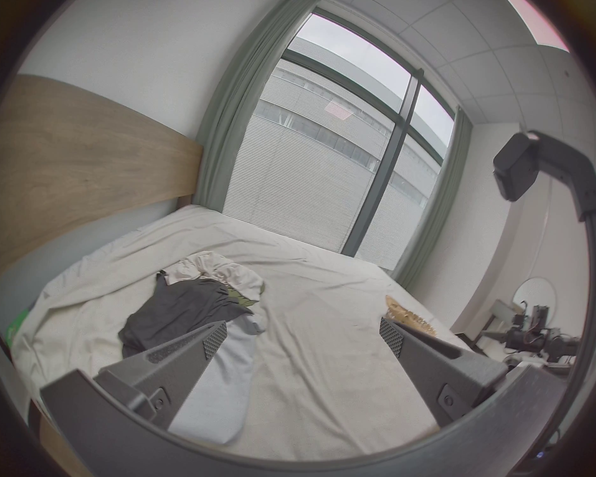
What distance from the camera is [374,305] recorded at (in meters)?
0.82

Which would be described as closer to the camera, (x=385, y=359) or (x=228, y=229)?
(x=385, y=359)

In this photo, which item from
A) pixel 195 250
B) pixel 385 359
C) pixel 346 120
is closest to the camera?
pixel 385 359

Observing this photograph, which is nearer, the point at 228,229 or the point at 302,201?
the point at 228,229

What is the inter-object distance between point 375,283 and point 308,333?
34.42 inches

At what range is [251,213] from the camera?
145.0 cm

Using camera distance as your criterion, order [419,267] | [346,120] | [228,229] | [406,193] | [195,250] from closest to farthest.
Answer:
[195,250] → [228,229] → [346,120] → [406,193] → [419,267]

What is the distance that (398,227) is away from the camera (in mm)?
1714

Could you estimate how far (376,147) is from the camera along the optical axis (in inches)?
58.88

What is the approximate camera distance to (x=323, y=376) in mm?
349

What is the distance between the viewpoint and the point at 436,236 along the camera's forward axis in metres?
1.70

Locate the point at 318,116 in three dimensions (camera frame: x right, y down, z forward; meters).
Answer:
(0.190, -1.133, 1.301)

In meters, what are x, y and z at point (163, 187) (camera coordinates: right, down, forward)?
(-0.741, -0.282, 0.728)

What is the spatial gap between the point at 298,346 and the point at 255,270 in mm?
387

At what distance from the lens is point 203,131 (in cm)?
103.5

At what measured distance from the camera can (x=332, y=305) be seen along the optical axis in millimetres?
688

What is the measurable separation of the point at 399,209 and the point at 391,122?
0.99 metres

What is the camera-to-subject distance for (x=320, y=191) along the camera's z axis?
60.29 inches

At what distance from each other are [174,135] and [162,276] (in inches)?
29.83

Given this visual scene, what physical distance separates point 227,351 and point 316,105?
1802 mm

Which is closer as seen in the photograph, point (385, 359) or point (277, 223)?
point (385, 359)

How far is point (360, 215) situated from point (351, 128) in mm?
892

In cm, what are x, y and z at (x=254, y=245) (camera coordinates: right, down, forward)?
(-25.9, 4.4, 95.4)
